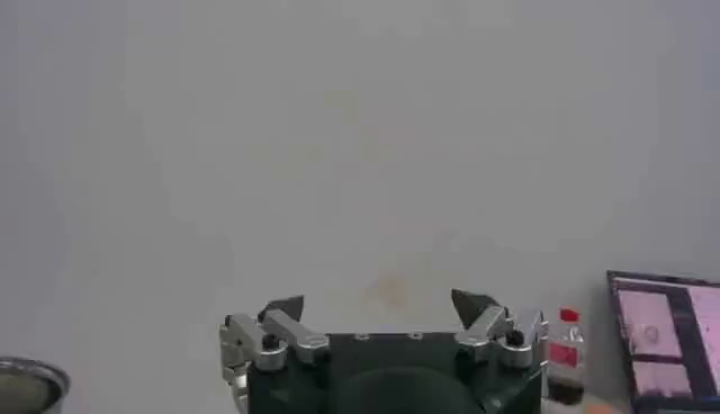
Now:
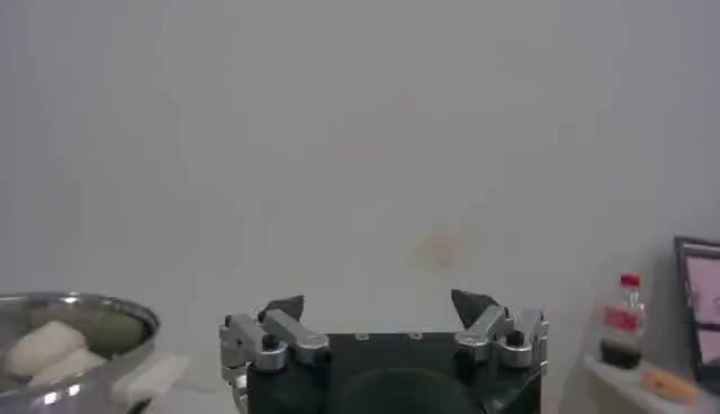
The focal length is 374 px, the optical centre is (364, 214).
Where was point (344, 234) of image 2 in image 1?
[290, 275]
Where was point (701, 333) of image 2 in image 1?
[635, 364]
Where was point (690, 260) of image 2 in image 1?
[622, 293]
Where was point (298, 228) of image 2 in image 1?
[241, 270]
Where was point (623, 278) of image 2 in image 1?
[562, 312]
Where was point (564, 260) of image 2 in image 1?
[508, 296]
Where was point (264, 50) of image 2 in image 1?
[208, 89]
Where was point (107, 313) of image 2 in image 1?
[10, 375]
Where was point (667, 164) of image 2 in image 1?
[596, 203]
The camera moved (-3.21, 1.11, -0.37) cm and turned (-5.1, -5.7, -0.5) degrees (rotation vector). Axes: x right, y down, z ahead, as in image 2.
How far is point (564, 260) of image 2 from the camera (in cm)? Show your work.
Match in image 1: (508, 296)
Lens distortion: small
Without the rotation = (508, 296) rotated by (5.1, 5.7, 0.5) degrees = (549, 266)
Shift in x = 549 − 564 = -15 px
Pixels from centre = 549 − 364 = 185 px
Depth = (focal length × move right − pixels from centre × move ahead) / shift = (374 × (-3.21) − 185 × (-0.37)) / (-15) = (-1200.54 − (-68.45)) / (-15) = -1132.09 / (-15) = 75.5 cm
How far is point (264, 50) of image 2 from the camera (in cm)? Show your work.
Match in image 1: (208, 89)
Lens distortion: small
Without the rotation = (208, 89) rotated by (5.1, 5.7, 0.5) degrees = (247, 55)
Shift in x = 247 − 264 = -17 px
Pixels from centre = 247 − 364 = -117 px
Depth = (focal length × move right − pixels from centre × move ahead) / shift = (374 × (-3.21) − (-117) × (-0.37)) / (-17) = (-1200.54 − 43.29) / (-17) = -1243.83 / (-17) = 73.2 cm
